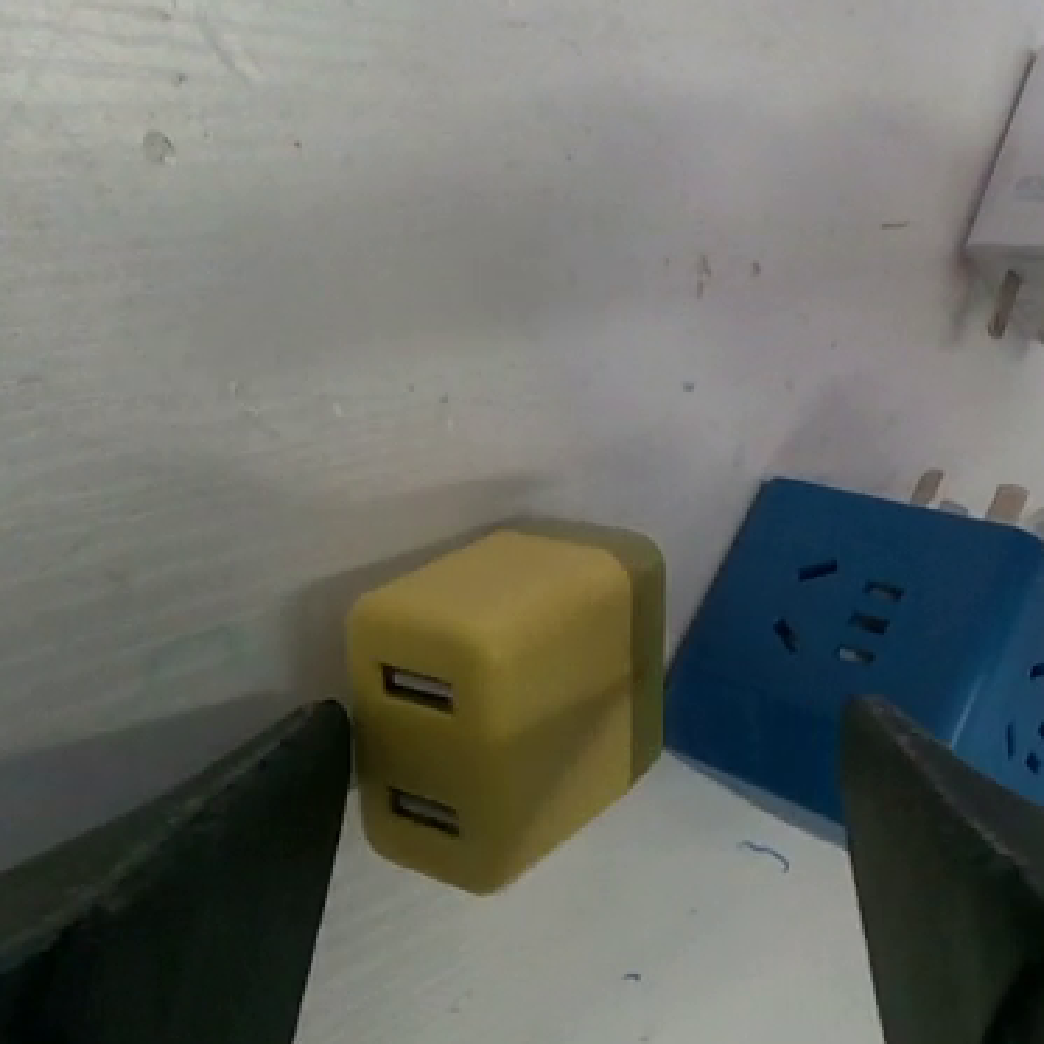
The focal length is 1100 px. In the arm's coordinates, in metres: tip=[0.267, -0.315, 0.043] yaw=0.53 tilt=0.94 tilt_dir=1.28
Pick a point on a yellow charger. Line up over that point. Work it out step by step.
Yellow charger: pixel (505, 695)
Where the gripper would land: (580, 708)
Error right in the picture ~ -0.016 m
Error up in the picture ~ 0.007 m
Picture right, in the arm's axes = (cos(yaw), sin(yaw)) = (cos(0.53), sin(0.53)) = (0.863, 0.506)
Picture up, in the arm's axes = (-sin(yaw), cos(yaw)) = (-0.506, 0.863)
Move = error right * picture right + error up * picture up = -0.016 * (0.863, 0.506) + 0.007 * (-0.506, 0.863) = (-0.017, -0.002) m
Goal = tip + move = (0.267, -0.315) + (-0.017, -0.002) = (0.250, -0.317) m
Length of the move = sqrt((-0.017)**2 + (-0.002)**2) = 0.017 m
Lined up before the move (within 0.02 m)? 0.017 < 0.02, so yes
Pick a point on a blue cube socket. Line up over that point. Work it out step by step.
Blue cube socket: pixel (888, 653)
Where the gripper would land: (580, 708)
Error right in the picture ~ 0.061 m
Error up in the picture ~ -0.005 m, after correcting for the viewing angle (in raw pixels, the point is above the landing spot)
Picture right, in the arm's axes = (cos(yaw), sin(yaw)) = (cos(0.53), sin(0.53)) = (0.863, 0.506)
Picture up, in the arm's axes = (-sin(yaw), cos(yaw)) = (-0.506, 0.863)
Move = error right * picture right + error up * picture up = 0.061 * (0.863, 0.506) + (-0.005) * (-0.506, 0.863) = (0.055, 0.027) m
Goal = tip + move = (0.267, -0.315) + (0.055, 0.027) = (0.322, -0.288) m
Length of the move = sqrt(0.055**2 + 0.027**2) = 0.061 m
Lined up before the move (within 0.02 m)? 0.061 >= 0.02, so no
